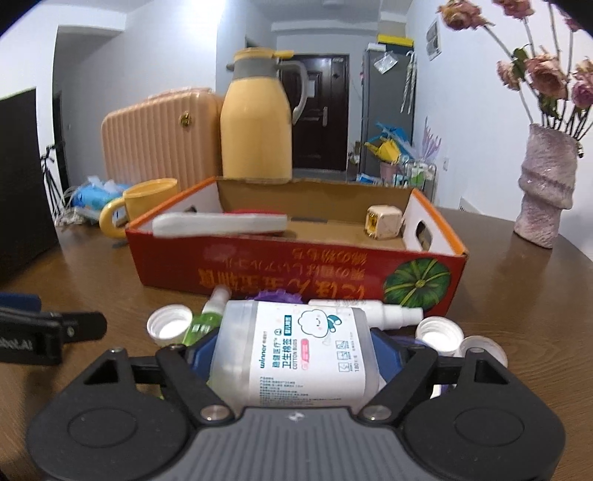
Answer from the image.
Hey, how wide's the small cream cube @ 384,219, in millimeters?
53 millimeters.
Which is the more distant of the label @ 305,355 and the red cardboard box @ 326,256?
The red cardboard box.
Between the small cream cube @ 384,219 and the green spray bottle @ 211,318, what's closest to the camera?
The green spray bottle.
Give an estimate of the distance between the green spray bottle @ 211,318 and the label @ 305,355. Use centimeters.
10.5 centimeters.
